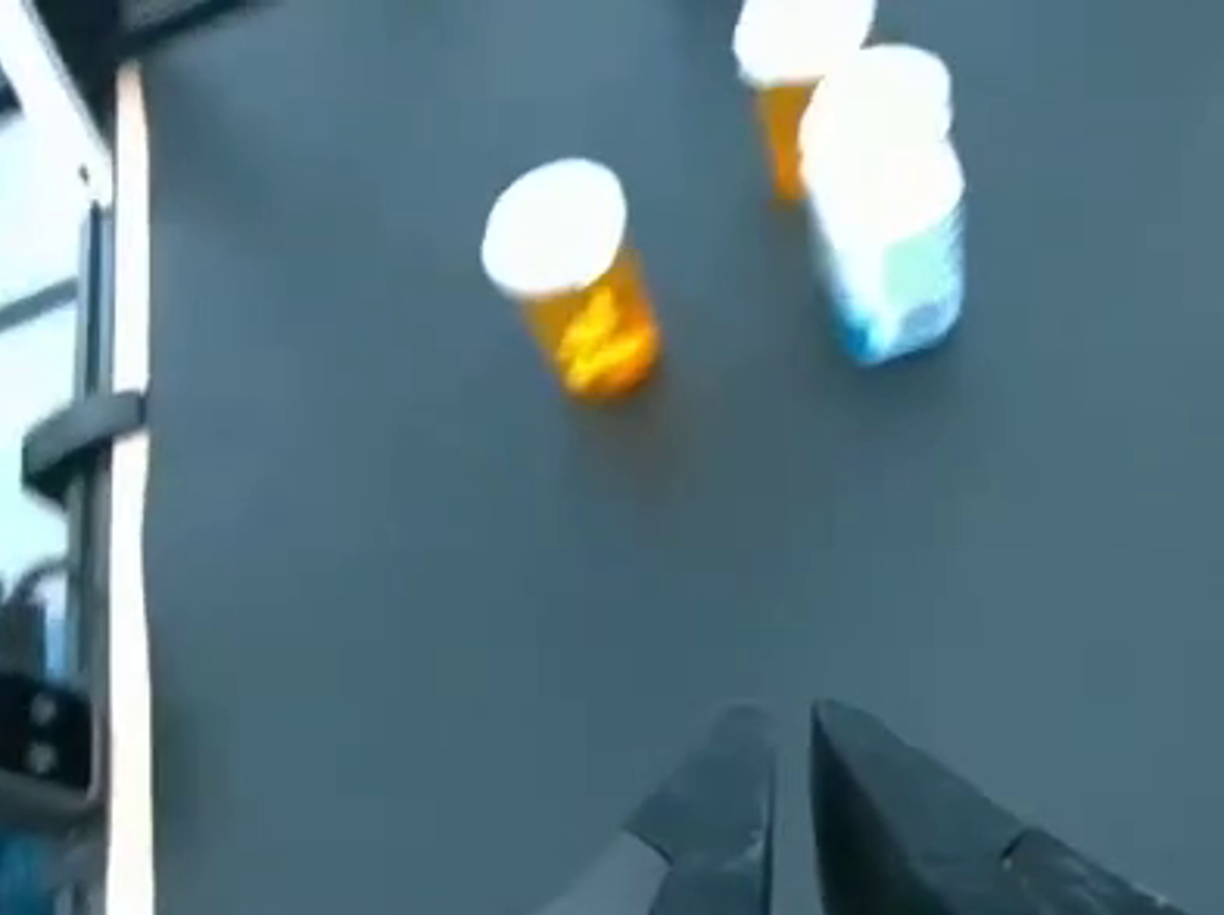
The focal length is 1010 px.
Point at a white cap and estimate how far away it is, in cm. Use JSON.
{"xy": [555, 219], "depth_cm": 32.8}
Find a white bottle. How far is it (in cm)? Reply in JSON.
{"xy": [882, 169], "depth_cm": 29.1}
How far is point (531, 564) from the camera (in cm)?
35.0
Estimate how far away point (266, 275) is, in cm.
45.1
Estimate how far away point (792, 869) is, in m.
0.283
